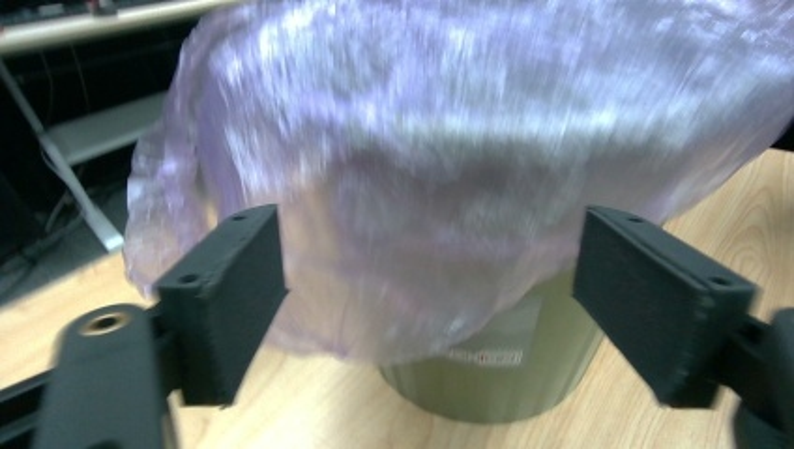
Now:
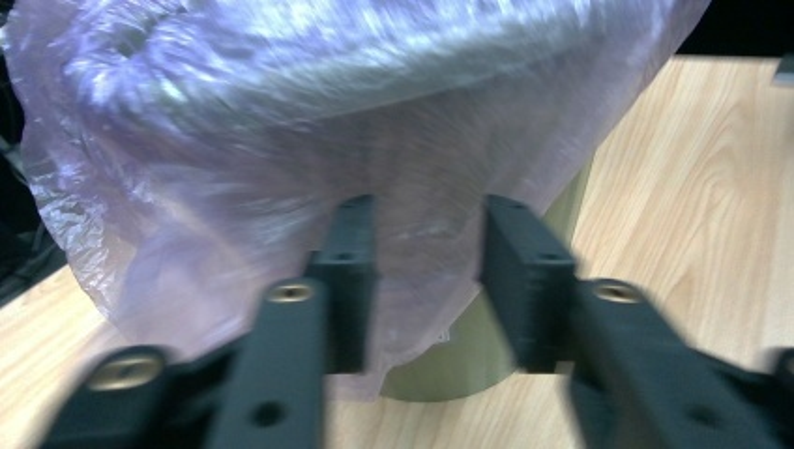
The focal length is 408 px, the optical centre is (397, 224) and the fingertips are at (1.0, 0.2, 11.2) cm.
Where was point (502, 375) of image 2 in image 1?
[547, 406]
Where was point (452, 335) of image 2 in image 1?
[523, 359]
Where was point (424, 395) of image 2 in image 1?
[473, 415]
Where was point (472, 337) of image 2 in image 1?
[535, 366]
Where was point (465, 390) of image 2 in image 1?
[513, 415]
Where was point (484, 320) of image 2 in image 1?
[551, 350]
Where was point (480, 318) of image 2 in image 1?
[549, 348]
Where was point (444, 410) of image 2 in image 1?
[490, 433]
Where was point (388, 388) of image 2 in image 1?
[432, 402]
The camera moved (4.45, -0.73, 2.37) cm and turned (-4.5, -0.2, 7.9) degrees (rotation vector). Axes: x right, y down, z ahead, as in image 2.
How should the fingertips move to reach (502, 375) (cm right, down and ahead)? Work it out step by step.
Match in image 1: (547, 406)
Lens distortion: small
With the camera's turn undone = (547, 406) rotated by (4.5, 0.2, -7.9) degrees = (565, 348)
Disparity in x = 565 − 502 = 63 px
Pixels from centre = 565 − 397 = 168 px
Depth = (focal length × move right − pixels from centre × move ahead) / disparity = (408 × 4.45 − 168 × 2.37) / 63 = (1815.6 − 398.16) / 63 = 1417.44 / 63 = 22.5 cm
Right of the camera = (x − centre x) × depth / focal length = (502 − 397) × 22.5 / 408 = 5.8 cm
Down from the camera = (y − centre y) × depth / focal length = (375 − 224) × 22.5 / 408 = 8.3 cm
Offset = (right, down, depth) − fingertips = (5.8, 8.3, 22.5) − (1.0, 0.2, 11.2) = (4.8, 8.1, 11.3) cm
Would closing now pinch that exact spot? no
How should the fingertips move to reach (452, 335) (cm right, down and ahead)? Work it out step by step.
Match in image 1: (523, 359)
Lens distortion: small
With the camera's turn undone = (523, 359) rotated by (4.5, 0.2, -7.9) degrees = (537, 306)
Disparity in x = 537 − 452 = 85 px
Pixels from centre = 537 − 397 = 140 px
Depth = (focal length × move right − pixels from centre × move ahead) / disparity = (408 × 4.45 − 140 × 2.37) / 85 = (1815.6 − 331.8) / 85 = 1483.8 / 85 = 17.5 cm
Right of the camera = (x − centre x) × depth / focal length = (452 − 397) × 17.5 / 408 = 2.4 cm
Down from the camera = (y − centre y) × depth / focal length = (335 − 224) × 17.5 / 408 = 4.8 cm
Offset = (right, down, depth) − fingertips = (2.4, 4.8, 17.5) − (1.0, 0.2, 11.2) = (1.4, 4.6, 6.3) cm
Would closing now pinch that exact spot? no
